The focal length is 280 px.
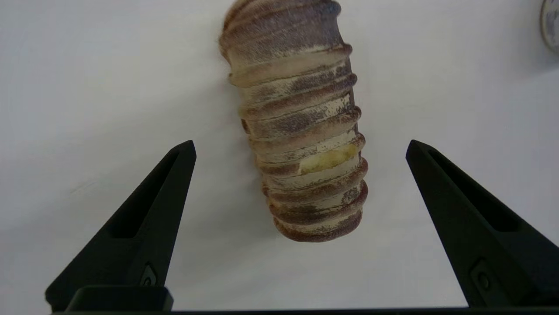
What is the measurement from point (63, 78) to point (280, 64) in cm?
12.0

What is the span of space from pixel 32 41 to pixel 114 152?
0.223 feet

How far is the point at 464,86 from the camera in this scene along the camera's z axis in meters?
0.204

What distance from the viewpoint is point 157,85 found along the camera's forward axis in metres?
0.163

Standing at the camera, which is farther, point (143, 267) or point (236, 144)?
point (236, 144)

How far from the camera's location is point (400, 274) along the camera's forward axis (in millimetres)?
241

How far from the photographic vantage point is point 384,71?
0.619 ft

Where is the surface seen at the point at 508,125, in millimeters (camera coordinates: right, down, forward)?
(178, -28, 221)

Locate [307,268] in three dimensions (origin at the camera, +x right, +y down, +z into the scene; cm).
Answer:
(1.8, 8.3, 21.9)

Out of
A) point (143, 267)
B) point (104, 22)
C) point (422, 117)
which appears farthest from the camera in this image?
point (422, 117)

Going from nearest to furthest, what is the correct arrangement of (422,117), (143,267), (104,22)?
(143,267) → (104,22) → (422,117)

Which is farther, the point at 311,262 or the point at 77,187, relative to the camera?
the point at 311,262

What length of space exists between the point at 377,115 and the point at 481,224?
129 millimetres

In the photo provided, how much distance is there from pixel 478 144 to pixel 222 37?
0.206m

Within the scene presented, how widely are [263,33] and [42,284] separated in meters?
0.208

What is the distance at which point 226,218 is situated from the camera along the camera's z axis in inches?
7.63

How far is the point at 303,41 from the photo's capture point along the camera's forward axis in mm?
132

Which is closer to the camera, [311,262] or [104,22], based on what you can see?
[104,22]

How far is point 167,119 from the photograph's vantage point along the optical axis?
16.9 centimetres

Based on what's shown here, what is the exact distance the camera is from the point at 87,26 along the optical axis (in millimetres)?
148

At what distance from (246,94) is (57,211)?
13.8 centimetres

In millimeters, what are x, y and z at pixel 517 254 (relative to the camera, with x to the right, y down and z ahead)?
(57, 23, 68)

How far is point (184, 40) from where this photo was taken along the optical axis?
0.159 meters
